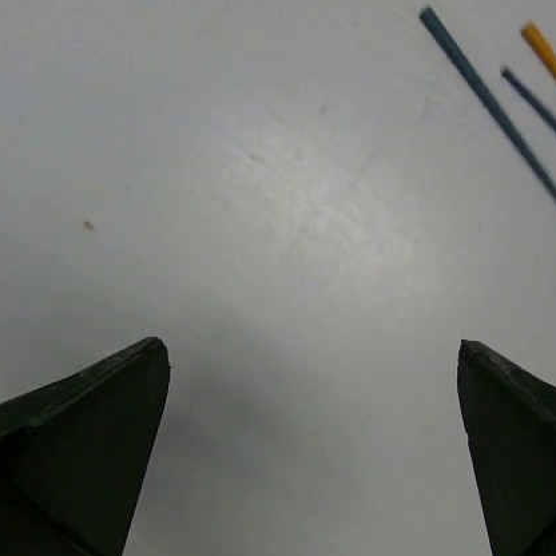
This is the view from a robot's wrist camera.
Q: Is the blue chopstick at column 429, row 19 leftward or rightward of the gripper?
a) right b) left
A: a
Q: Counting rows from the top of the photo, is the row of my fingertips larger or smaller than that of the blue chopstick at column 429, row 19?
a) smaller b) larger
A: b
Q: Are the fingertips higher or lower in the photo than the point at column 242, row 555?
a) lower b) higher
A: b
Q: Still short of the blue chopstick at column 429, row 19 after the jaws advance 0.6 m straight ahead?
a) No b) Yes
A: a
